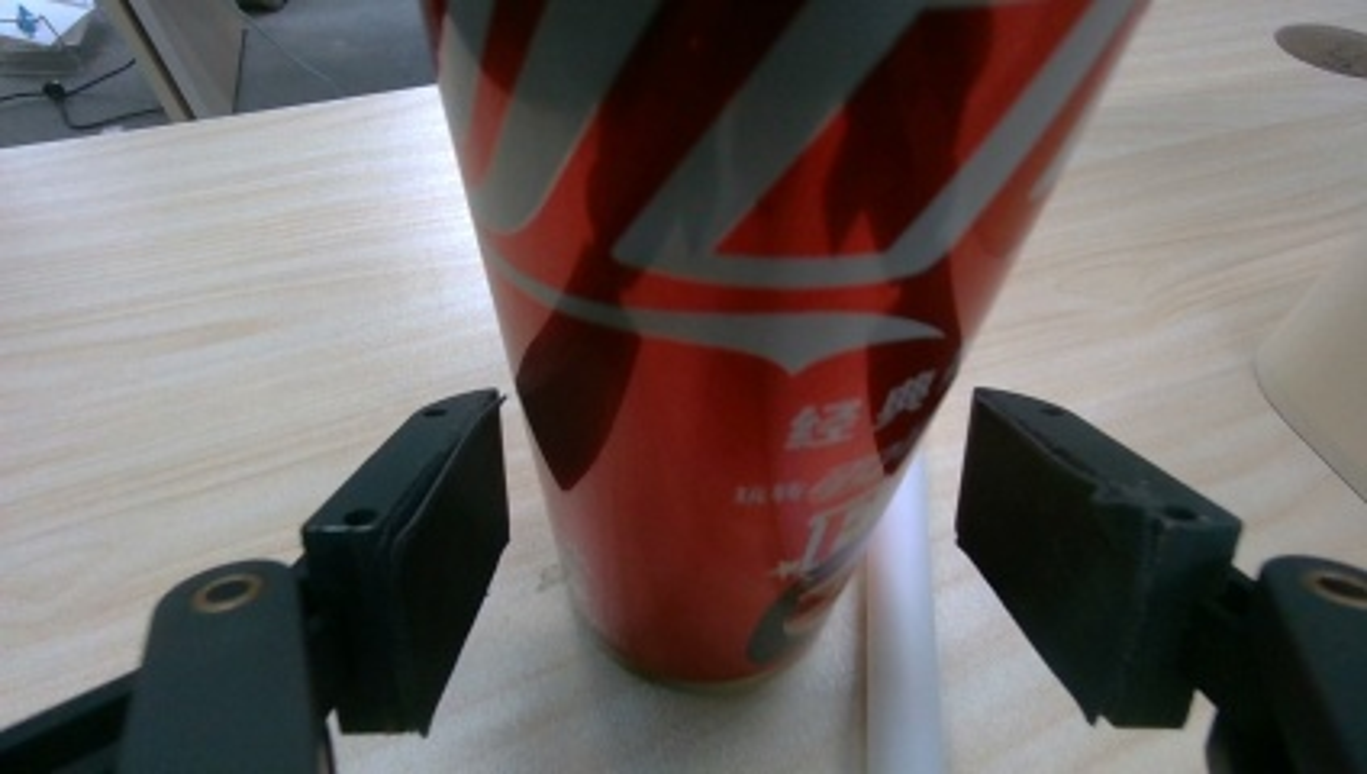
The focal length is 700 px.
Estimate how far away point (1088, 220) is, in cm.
21.6
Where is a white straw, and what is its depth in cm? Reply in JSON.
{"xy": [904, 646], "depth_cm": 13.0}
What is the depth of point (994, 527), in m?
0.091
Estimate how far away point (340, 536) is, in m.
0.063
